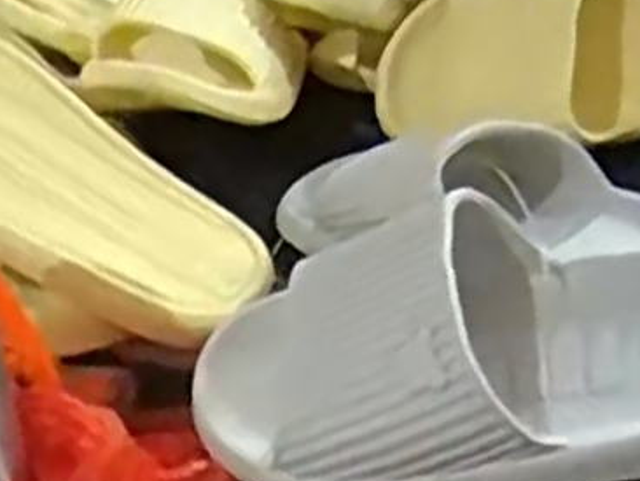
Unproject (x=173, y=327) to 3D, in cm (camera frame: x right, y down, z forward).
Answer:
(-6.6, 3.9, 57.6)

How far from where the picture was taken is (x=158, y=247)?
1.958 feet

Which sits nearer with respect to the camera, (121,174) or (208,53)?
(121,174)

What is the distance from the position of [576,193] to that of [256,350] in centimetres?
19.5

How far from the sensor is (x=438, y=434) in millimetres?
465

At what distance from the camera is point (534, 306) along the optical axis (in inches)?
19.97

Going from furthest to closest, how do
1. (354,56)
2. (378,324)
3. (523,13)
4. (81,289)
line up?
(354,56)
(523,13)
(81,289)
(378,324)

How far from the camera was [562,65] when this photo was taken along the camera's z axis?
27.17 inches

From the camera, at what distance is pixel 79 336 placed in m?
0.600

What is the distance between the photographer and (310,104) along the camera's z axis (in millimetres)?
816

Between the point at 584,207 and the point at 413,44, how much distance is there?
158mm

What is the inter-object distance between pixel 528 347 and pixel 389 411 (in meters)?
0.067

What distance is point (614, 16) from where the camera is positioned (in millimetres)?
665

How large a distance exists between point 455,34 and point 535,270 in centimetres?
23.4

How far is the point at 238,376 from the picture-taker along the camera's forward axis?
0.523 m

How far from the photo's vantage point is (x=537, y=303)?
509 millimetres

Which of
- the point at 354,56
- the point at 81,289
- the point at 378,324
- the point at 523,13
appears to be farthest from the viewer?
the point at 354,56

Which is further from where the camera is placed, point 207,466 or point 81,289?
point 81,289

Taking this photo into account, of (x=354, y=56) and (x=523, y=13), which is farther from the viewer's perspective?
(x=354, y=56)

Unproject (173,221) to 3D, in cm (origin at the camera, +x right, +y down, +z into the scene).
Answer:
(-6.9, -0.9, 60.7)

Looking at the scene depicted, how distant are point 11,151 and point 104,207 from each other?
5.4 centimetres

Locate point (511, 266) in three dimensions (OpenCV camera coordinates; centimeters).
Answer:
(7.7, 1.1, 50.7)
